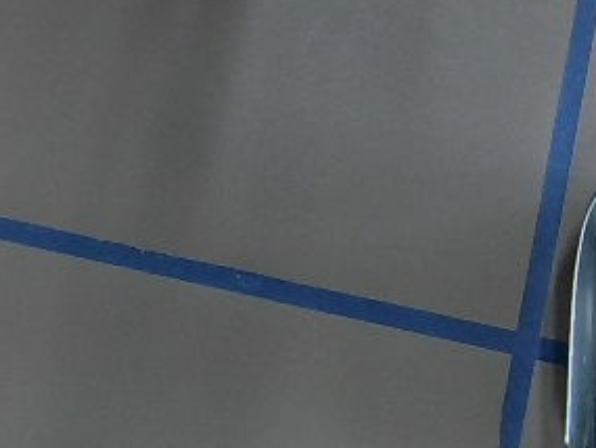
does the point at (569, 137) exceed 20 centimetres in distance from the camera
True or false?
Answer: true
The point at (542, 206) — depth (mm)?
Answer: 428
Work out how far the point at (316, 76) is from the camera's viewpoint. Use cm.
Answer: 43.5
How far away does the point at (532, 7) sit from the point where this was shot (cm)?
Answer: 44.2
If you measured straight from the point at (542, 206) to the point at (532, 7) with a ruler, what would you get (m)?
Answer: 0.091
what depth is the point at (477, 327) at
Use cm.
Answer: 41.9
